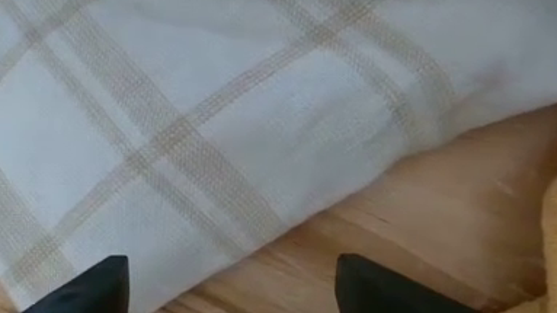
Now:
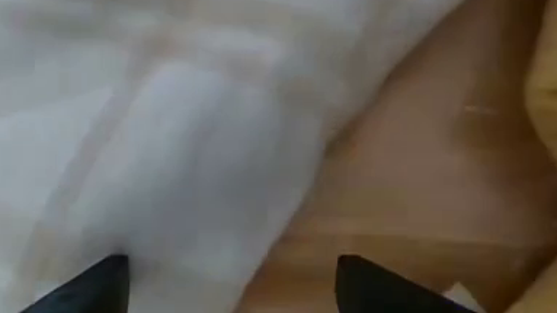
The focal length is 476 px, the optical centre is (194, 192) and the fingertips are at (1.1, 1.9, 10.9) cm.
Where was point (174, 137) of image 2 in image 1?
[306, 103]
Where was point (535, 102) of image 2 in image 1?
[551, 197]
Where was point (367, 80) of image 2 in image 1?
[451, 130]
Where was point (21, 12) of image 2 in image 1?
out of view
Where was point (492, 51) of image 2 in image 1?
[536, 153]
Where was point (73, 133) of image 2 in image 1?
[234, 64]
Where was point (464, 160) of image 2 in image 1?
[474, 218]
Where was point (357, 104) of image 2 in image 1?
[434, 142]
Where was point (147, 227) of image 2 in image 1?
[250, 157]
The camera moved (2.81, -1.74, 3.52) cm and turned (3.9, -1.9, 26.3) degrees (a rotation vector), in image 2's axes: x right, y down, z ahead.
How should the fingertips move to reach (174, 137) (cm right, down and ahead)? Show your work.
Same point in image 1: (306, 103)
Lens distortion: small
Corrected for the turn = (306, 103) rotated by (-3.9, 1.9, -26.3) degrees = (277, 91)
Parallax in x = 277 - 174 = 103 px
Pixels from centre = 277 - 194 = 83 px
Depth = (focal length * move right - pixels from centre * move ahead) / parallax = (476 * 2.81 - 83 * 3.52) / 103 = (1337.56 - 292.16) / 103 = 1045.4 / 103 = 10.1 cm
Right of the camera = (x - centre x) * depth / focal length = (174 - 194) * 10.1 / 476 = -0.4 cm
Down from the camera = (y - centre y) * depth / focal length = (137 - 192) * 10.1 / 476 = -1.2 cm
Offset = (right, down, depth) - fingertips = (-0.4, -1.2, 10.1) - (1.1, 1.9, 10.9) = (-1.5, -3.1, -0.8) cm
If I closed now, would that point be between the fingertips? no
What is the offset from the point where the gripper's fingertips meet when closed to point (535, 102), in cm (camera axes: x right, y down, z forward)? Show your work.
Same point in image 1: (551, 197)
Lens distortion: small
Corrected for the turn = (551, 197) rotated by (-3.9, 1.9, -26.3) degrees = (544, 64)
Parallax in y = 64 - 102 = -38 px
Pixels from centre = 64 - 192 = -128 px
Depth = (focal length * move down - pixels from centre * move ahead) / parallax = (476 * (-1.74) - (-128) * 3.52) / (-38) = (-828.24 - (-450.56)) / (-38) = -377.68 / (-38) = 9.9 cm
Right of the camera = (x - centre x) * depth / focal length = (535 - 194) * 9.9 / 476 = 7.1 cm
Down from the camera = (y - centre y) * depth / focal length = (102 - 192) * 9.9 / 476 = -1.9 cm
Offset = (right, down, depth) - fingertips = (7.1, -1.9, 9.9) - (1.1, 1.9, 10.9) = (6.0, -3.8, -1.0) cm
If I closed now, would that point be between the fingertips? no
